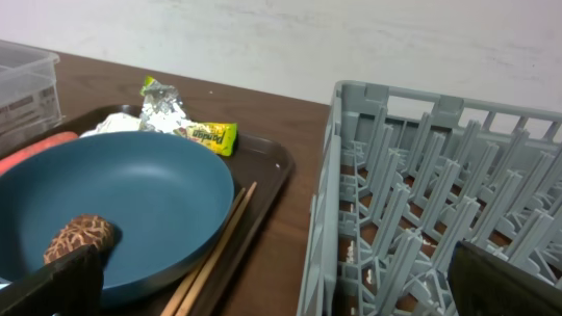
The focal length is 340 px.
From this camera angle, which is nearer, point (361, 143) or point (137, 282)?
point (137, 282)

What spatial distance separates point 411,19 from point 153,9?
451 mm

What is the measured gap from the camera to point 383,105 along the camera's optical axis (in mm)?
444

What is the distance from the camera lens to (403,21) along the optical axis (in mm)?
519

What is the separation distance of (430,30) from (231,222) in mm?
425

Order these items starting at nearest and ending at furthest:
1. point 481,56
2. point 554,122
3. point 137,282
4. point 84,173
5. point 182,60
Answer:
point 137,282 < point 84,173 < point 554,122 < point 481,56 < point 182,60

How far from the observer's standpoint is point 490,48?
20.04 inches

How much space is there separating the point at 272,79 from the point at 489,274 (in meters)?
0.574

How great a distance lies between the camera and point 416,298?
0.276 metres

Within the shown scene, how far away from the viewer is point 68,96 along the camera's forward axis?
538 mm

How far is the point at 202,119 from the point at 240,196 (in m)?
0.200

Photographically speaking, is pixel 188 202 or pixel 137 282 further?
pixel 188 202

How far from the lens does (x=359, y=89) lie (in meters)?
0.439

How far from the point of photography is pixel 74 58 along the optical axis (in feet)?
2.241

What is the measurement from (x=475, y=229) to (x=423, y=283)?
9.9 centimetres

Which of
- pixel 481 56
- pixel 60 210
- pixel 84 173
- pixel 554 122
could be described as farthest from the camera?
pixel 481 56

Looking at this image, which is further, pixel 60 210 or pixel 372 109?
pixel 372 109

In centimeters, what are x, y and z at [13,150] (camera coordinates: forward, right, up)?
(38.4, -31.0, 0.9)

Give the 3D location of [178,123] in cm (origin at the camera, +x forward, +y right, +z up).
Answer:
(44.4, -13.5, 4.6)

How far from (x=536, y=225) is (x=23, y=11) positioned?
92.5 centimetres

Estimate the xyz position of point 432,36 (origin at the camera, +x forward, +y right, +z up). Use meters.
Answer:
(0.520, 0.236, 0.189)

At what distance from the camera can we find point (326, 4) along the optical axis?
0.535m

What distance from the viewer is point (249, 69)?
0.620 m
